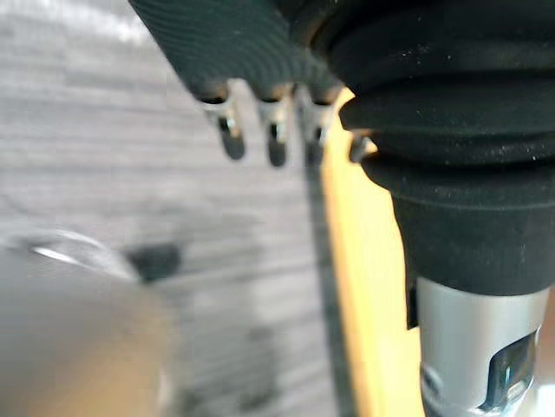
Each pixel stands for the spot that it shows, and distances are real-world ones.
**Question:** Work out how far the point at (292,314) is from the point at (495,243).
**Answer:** approx. 63.4 centimetres

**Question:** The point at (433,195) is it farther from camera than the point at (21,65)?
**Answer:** no

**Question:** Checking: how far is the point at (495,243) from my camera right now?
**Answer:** approx. 5.9 centimetres

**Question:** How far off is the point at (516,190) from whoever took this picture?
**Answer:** approx. 5.1 centimetres

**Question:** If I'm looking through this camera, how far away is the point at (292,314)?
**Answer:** approx. 64.7 centimetres

